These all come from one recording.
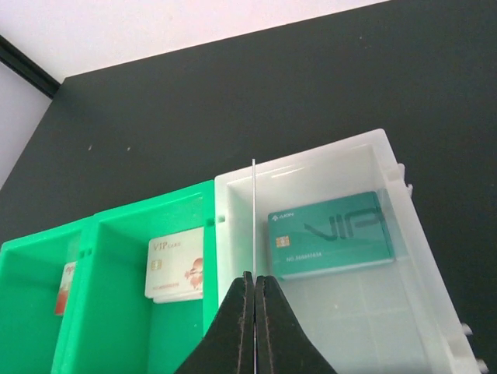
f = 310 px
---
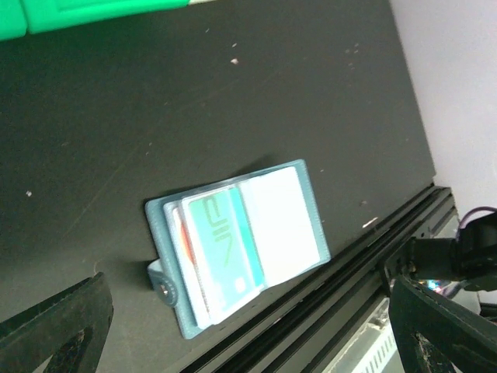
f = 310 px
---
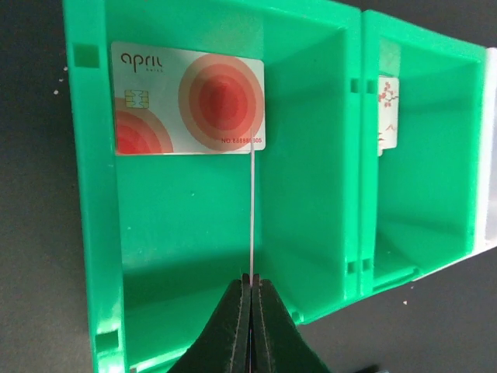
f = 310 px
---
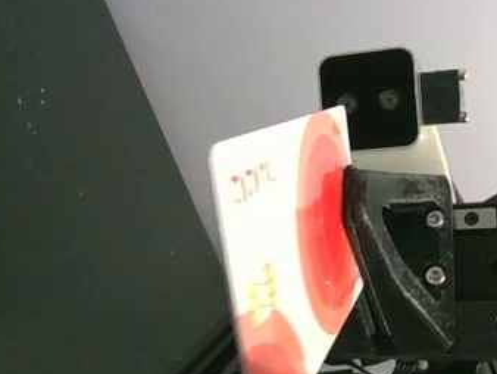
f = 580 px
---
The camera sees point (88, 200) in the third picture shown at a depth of 0.094 meters.
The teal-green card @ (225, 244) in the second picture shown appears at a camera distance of 0.238 meters.
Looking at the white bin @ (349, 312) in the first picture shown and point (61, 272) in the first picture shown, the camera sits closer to the white bin @ (349, 312) in the first picture shown.
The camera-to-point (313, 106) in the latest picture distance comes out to 0.760 meters.
